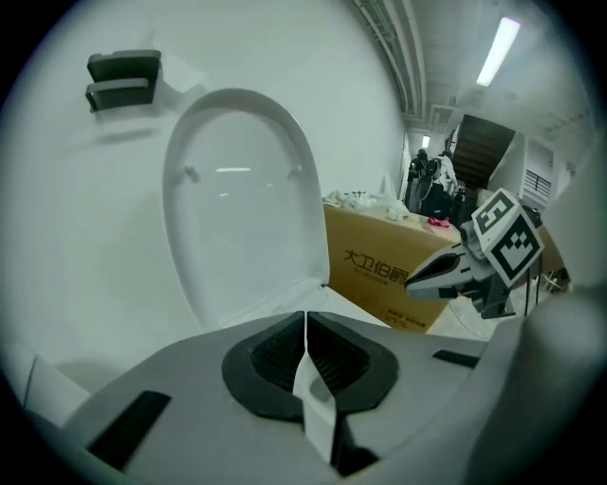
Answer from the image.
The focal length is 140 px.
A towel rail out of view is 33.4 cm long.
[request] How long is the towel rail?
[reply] 33.4 cm
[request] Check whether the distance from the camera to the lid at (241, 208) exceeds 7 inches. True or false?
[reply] True.
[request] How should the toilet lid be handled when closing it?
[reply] Hold it by the edge and lower it slowly so it doesn't slam.
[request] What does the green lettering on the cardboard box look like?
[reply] The lettering is dark, not green; it's Chinese characters.
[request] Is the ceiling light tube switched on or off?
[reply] Switched on.
